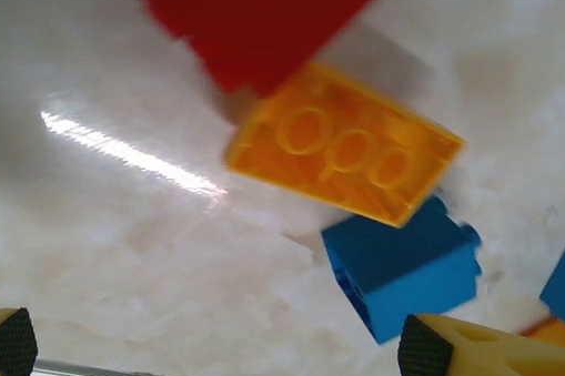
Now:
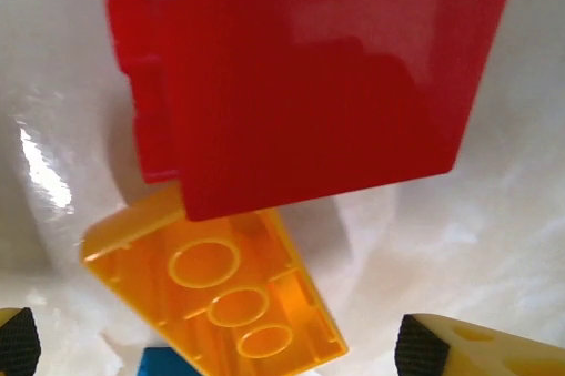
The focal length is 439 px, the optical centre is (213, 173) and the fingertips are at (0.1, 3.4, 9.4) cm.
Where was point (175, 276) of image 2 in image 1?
[292, 150]
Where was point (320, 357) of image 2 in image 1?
[445, 159]
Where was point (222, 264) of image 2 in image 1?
[318, 125]
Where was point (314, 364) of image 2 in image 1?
[443, 166]
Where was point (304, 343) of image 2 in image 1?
[428, 156]
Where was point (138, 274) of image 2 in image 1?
[268, 161]
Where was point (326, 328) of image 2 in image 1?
[434, 134]
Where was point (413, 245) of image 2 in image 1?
[490, 35]
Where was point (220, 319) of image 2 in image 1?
[345, 167]
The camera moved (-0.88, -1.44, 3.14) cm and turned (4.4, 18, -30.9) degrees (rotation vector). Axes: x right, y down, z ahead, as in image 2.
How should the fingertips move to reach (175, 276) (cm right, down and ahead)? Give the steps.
In image 1: (292, 150)
Lens distortion: small
With the camera's turn undone = (292, 150) rotated by (-4.4, -18, 30.9) degrees = (151, 190)
Disparity in y = 190 - 276 = -86 px
Pixels from centre = 190 - 173 = 17 px
Depth = (focal length * move down - pixels from centre * move ahead) / disparity = (439 * (-1.44) - 17 * 3.14) / (-86) = (-632.16 - 53.38) / (-86) = -685.54 / (-86) = 8.0 cm
Right of the camera = (x - centre x) * depth / focal length = (175 - 213) * 8.0 / 439 = -0.7 cm
Down from the camera = (y - centre y) * depth / focal length = (276 - 173) * 8.0 / 439 = 1.9 cm
Offset = (right, down, depth) - fingertips = (-0.7, 1.9, 8.0) - (0.1, 3.4, 9.4) = (-0.8, -1.5, -1.4) cm
Between the fingers? no
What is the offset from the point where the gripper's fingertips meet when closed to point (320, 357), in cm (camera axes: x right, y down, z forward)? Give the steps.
In image 1: (445, 159)
Lens distortion: small
With the camera's turn undone = (445, 159) rotated by (-4.4, -18, 30.9) degrees = (265, 267)
Disparity in y = 267 - 357 = -90 px
Pixels from centre = 267 - 173 = 94 px
Depth = (focal length * move down - pixels from centre * move ahead) / disparity = (439 * (-1.44) - 94 * 3.14) / (-90) = (-632.16 - 295.16) / (-90) = -927.32 / (-90) = 10.3 cm
Right of the camera = (x - centre x) * depth / focal length = (320 - 213) * 10.3 / 439 = 2.5 cm
Down from the camera = (y - centre y) * depth / focal length = (357 - 173) * 10.3 / 439 = 4.3 cm
Offset = (right, down, depth) - fingertips = (2.5, 4.3, 10.3) - (0.1, 3.4, 9.4) = (2.4, 0.9, 0.9) cm
Between the fingers? maybe
